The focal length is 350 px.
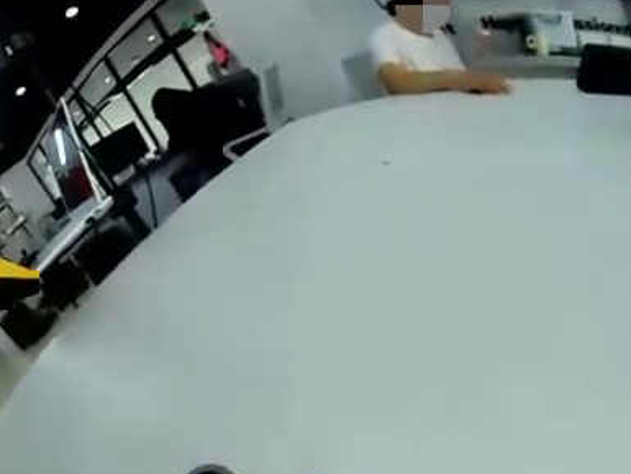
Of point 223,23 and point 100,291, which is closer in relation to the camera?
point 100,291

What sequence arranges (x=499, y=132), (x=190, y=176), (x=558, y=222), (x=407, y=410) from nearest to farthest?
1. (x=407, y=410)
2. (x=558, y=222)
3. (x=499, y=132)
4. (x=190, y=176)

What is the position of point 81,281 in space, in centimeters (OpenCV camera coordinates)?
(-223.1, 33.0, 276.1)

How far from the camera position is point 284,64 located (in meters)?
2.203

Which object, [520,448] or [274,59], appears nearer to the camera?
[520,448]

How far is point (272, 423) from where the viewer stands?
187 millimetres

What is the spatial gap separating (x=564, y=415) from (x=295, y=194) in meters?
0.442

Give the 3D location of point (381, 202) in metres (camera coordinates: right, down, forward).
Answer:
(0.074, -0.040, 0.389)

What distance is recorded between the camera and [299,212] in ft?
1.476

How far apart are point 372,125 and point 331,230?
438 mm

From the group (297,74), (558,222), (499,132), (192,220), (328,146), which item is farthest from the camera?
(297,74)

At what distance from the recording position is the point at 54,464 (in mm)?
201

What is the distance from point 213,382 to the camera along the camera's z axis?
9.26 inches

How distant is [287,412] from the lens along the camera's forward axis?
0.191 m

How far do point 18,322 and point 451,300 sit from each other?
3.846 m

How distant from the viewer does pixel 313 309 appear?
0.889ft

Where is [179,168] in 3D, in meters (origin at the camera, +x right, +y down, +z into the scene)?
(-0.806, -0.445, 1.975)

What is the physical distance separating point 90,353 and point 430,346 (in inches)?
15.40

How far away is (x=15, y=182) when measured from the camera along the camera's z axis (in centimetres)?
372.0

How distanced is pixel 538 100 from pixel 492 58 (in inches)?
56.72

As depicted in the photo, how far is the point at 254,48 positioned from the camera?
2.176 metres

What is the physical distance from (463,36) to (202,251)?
192.1 centimetres

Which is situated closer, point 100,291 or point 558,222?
point 558,222
